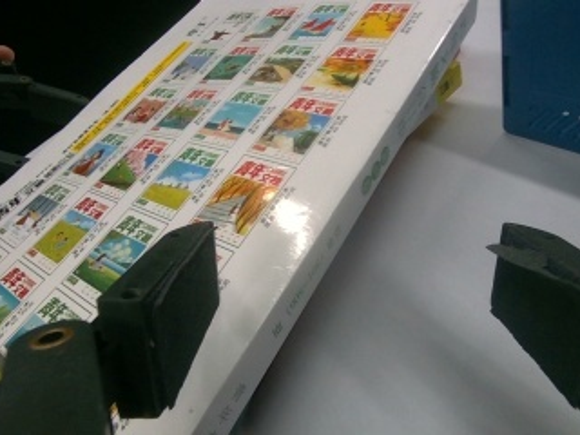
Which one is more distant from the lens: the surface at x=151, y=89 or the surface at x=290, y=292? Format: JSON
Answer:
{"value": "surface at x=151, y=89"}
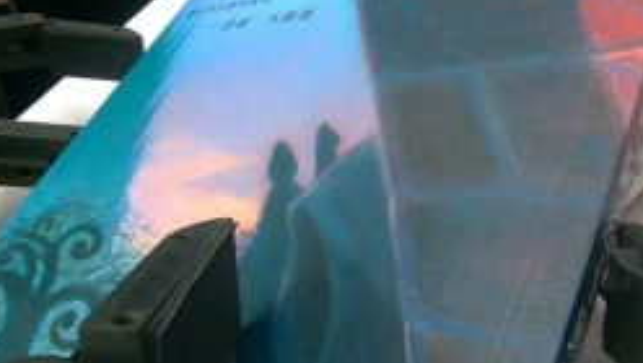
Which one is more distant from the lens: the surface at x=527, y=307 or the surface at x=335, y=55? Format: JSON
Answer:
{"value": "surface at x=335, y=55"}
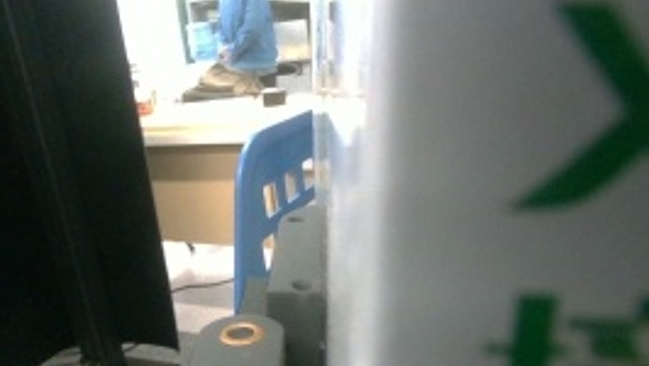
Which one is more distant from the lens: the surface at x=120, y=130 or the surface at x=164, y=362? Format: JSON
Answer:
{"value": "surface at x=164, y=362"}
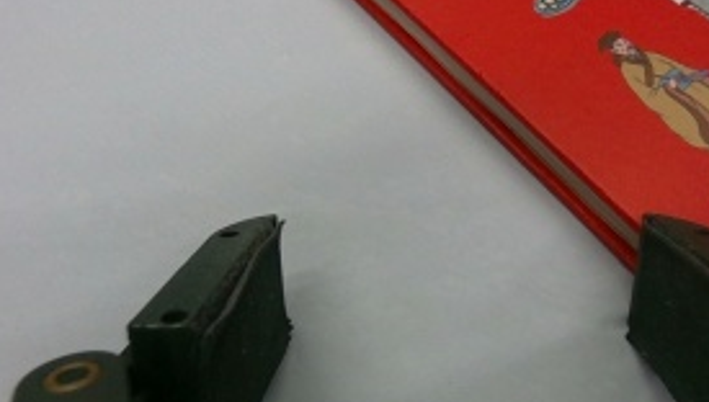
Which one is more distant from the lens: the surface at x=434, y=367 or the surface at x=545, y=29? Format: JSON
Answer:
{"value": "surface at x=545, y=29"}
